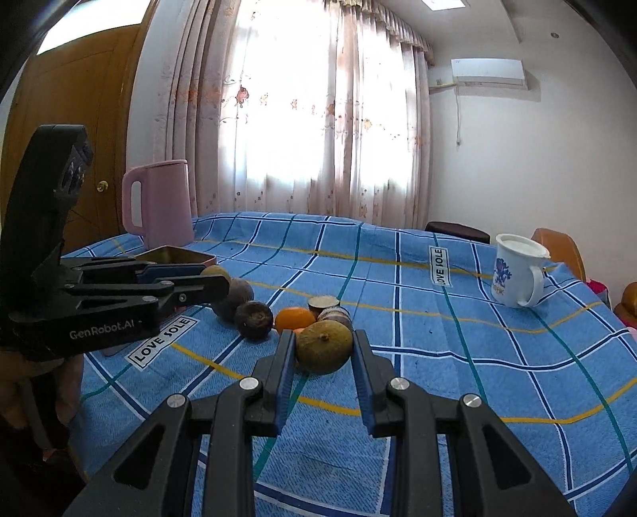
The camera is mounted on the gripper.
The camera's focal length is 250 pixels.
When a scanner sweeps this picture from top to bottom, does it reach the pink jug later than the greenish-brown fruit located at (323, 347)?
No
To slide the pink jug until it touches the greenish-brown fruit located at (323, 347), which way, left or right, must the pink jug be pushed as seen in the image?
Right
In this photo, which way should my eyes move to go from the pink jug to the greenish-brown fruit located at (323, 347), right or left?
Right
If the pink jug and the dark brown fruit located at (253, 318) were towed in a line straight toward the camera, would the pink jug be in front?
No
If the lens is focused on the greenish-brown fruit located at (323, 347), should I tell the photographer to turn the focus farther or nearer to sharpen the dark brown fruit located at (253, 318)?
Farther
